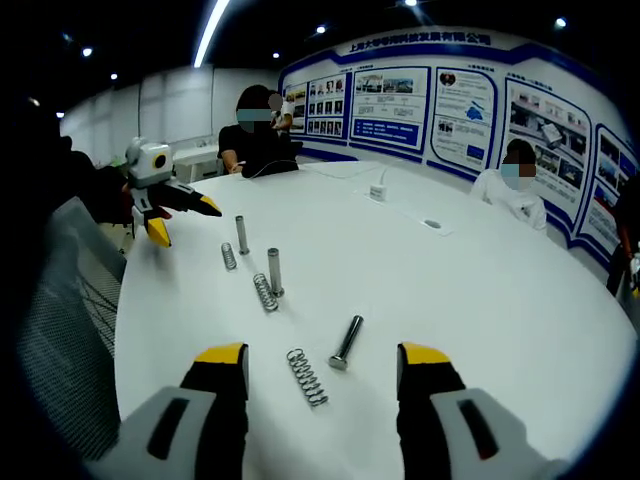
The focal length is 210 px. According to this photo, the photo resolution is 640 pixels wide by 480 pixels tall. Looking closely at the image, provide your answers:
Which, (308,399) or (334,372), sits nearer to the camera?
(308,399)

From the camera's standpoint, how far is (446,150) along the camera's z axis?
66.78 inches

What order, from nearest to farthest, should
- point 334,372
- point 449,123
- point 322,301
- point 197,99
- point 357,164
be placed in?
point 334,372
point 322,301
point 357,164
point 449,123
point 197,99

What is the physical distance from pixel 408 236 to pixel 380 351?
0.254m

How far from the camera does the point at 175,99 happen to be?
2.568 meters

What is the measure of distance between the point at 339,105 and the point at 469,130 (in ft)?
6.326

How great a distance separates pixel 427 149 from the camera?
6.120 feet

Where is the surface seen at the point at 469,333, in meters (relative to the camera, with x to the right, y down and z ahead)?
(0.168, 0.099, 0.185)

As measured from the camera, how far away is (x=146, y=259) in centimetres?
26.3

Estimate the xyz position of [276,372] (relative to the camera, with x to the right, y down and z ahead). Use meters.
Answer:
(-0.040, 0.106, 0.153)

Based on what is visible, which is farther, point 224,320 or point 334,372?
point 224,320

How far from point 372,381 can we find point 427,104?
2401 millimetres

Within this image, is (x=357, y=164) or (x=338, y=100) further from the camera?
(x=338, y=100)

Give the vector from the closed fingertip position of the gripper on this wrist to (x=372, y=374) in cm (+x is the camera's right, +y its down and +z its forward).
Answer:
(3.8, 4.8, 2.9)

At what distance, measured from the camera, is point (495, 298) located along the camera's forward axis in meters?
0.231

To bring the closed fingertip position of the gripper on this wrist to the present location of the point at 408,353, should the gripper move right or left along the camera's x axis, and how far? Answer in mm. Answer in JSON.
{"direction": "right", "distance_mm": 36}

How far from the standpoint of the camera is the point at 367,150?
253.6cm

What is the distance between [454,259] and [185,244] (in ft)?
1.528

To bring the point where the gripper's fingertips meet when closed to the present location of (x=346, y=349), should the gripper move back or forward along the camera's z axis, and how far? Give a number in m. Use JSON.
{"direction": "forward", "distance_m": 0.042}

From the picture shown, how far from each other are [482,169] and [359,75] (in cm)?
198.6

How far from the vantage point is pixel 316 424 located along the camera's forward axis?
11.6cm

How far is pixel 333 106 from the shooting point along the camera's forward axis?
2701 millimetres

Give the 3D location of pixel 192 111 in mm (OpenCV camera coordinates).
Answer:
(-2591, -2685, 2936)

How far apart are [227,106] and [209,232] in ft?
14.886

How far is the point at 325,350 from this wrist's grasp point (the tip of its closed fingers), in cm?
6.0

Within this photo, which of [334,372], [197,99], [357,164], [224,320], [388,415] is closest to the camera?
[388,415]

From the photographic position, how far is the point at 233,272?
10.23 inches
